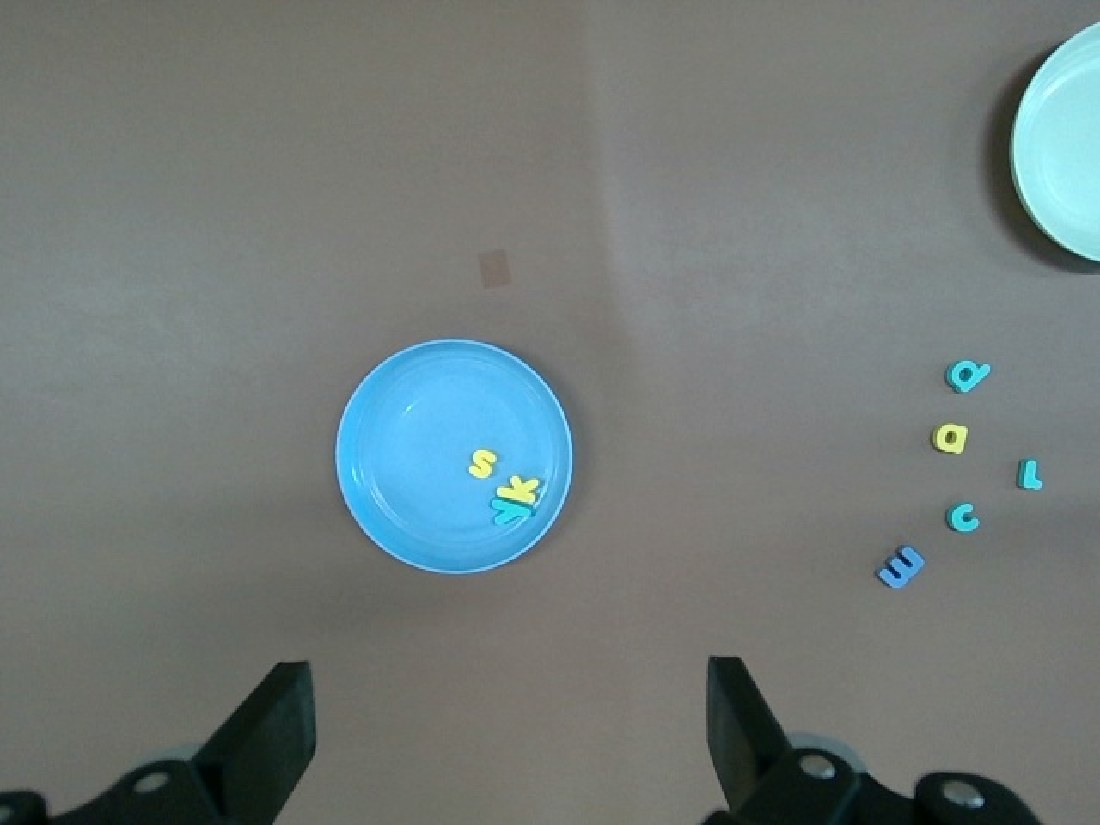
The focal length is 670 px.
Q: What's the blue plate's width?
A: Approx. 19.7 centimetres.
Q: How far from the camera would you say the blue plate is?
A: Approx. 57.5 centimetres.
